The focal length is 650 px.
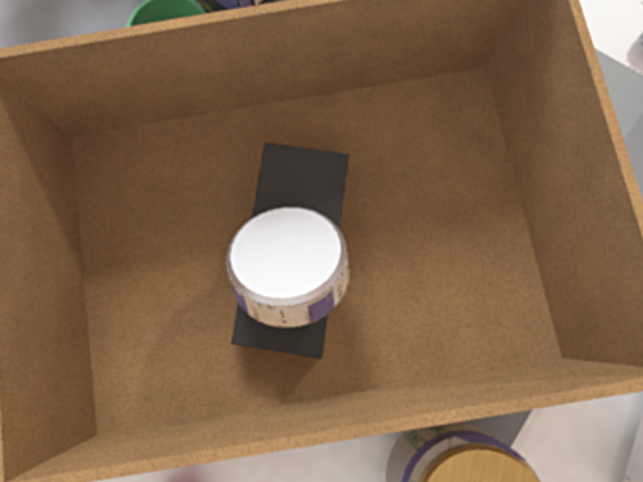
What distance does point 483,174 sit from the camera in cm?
55.8

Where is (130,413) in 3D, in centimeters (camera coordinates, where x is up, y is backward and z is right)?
(-13.4, -52.3, -15.1)

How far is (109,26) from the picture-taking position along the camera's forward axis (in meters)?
0.57

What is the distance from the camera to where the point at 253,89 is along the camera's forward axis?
20.50 inches

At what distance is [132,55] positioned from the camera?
1.367ft

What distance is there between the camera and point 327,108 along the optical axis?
0.56 meters

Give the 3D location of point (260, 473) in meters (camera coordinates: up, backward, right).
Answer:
(-0.177, -0.524, -0.048)

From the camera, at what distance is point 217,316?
0.54m

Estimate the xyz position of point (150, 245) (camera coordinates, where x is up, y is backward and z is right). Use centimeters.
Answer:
(-0.4, -54.0, -14.3)

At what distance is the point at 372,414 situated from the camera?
395mm

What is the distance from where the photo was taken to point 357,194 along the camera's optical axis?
552mm

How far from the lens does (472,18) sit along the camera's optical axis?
0.46m
